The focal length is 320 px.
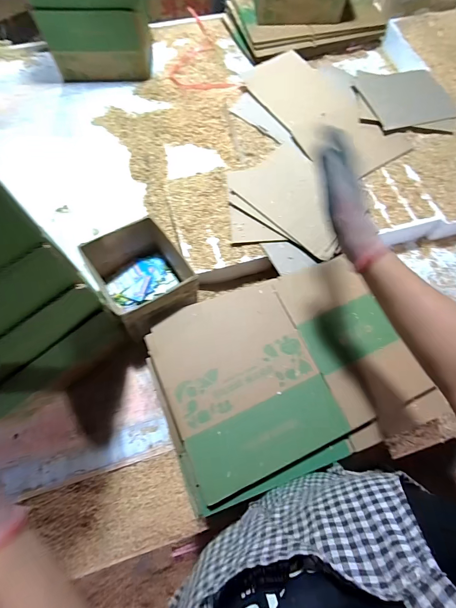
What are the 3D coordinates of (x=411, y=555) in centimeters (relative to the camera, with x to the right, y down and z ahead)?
(11.2, 15.4, 19.4)

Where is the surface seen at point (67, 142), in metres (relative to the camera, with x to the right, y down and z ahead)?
(-0.418, -0.420, 0.833)

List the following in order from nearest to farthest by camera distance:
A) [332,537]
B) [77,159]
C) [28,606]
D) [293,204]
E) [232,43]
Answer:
[332,537] < [28,606] < [293,204] < [77,159] < [232,43]

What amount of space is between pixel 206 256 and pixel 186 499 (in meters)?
0.43

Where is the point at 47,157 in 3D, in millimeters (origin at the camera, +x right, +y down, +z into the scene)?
(-454, -369, 804)

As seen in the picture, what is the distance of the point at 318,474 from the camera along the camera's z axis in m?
0.47

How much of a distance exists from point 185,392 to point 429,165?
75.0cm

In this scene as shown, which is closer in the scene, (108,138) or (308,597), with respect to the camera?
(308,597)

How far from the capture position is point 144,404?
59.3 cm

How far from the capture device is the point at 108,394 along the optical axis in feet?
1.95

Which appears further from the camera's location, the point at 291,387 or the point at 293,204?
the point at 293,204

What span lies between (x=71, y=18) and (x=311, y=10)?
0.65 m

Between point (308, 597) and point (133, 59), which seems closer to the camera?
point (308, 597)

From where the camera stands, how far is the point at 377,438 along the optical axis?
50.7 centimetres

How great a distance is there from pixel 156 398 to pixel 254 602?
40.0 cm

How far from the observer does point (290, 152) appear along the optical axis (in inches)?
28.34

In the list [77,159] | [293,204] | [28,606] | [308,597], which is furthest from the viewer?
[77,159]

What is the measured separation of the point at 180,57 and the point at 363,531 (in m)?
1.19

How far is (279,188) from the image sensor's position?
2.239 feet

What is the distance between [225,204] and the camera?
670 millimetres

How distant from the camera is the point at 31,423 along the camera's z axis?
576mm

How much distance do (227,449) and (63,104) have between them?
3.256ft

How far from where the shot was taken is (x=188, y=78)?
0.92 m
